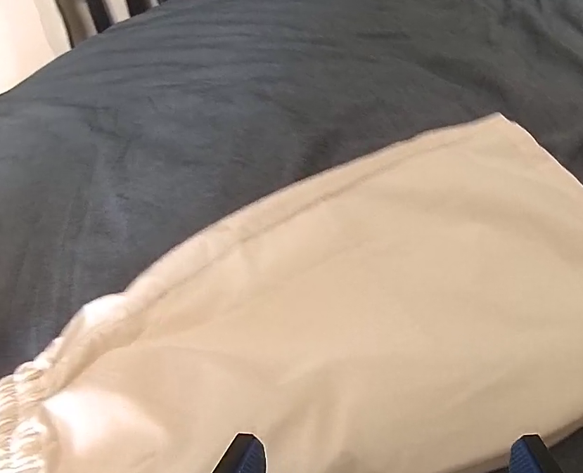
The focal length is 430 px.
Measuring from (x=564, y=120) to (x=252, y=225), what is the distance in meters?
0.262

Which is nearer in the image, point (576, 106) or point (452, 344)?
point (452, 344)

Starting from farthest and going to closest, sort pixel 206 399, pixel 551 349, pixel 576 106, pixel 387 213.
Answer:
pixel 576 106, pixel 387 213, pixel 206 399, pixel 551 349

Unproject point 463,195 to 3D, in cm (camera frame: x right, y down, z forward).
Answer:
(10.1, -2.8, 24.5)

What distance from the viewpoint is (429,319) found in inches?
7.70

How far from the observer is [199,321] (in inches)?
9.17

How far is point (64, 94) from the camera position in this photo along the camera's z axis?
74.8cm

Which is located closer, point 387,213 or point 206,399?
point 206,399

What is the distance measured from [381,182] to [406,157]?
0.030m

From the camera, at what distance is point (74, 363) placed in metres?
0.238

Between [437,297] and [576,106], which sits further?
[576,106]

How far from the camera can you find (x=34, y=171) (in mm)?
512

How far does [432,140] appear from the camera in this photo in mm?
292

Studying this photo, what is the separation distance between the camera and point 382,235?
24.2 centimetres

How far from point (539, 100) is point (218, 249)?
29.3cm

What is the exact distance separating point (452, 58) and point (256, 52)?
0.863ft

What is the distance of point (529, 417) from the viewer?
14.4cm

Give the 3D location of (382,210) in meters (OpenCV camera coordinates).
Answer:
(0.053, -0.016, 0.254)

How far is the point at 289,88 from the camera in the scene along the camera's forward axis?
1.449 feet

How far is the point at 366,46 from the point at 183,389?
447mm

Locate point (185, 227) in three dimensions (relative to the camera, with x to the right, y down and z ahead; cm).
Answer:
(-7.9, -0.9, 31.4)

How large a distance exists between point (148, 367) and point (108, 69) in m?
0.722

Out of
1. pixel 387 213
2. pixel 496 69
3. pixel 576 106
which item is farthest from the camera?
pixel 496 69
